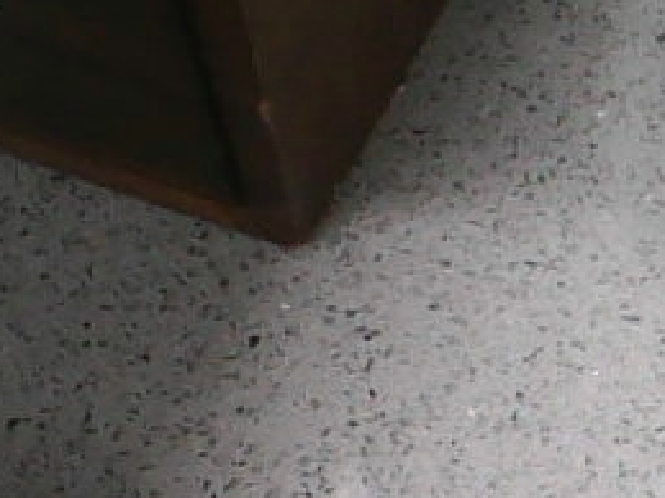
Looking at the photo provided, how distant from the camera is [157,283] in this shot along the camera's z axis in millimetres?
310

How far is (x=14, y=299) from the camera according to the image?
1.026ft

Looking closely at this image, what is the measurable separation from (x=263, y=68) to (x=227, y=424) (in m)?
0.08

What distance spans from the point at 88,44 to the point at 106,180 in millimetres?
57

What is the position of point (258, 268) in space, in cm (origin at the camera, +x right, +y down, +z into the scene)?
(-1.8, 0.5, 30.9)

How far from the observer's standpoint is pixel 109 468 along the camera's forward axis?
285 mm

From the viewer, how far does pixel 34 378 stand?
30.0 cm

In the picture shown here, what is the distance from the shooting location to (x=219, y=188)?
0.986 feet

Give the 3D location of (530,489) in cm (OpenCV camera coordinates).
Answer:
(4.3, 5.2, 26.9)

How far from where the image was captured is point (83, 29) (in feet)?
0.88

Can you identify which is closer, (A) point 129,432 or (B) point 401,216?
(A) point 129,432

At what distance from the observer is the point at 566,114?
1.062ft

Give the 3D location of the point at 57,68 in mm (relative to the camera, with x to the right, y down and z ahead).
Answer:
(-58, -39, 285)

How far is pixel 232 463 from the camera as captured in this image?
0.28 m

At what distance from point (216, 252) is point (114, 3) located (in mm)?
76

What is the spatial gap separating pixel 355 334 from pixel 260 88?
0.07 meters

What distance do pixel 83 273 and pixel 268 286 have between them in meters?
0.04

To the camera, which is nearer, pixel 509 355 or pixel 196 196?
pixel 509 355

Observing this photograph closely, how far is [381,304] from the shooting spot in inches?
11.78

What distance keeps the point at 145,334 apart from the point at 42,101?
5.8 centimetres
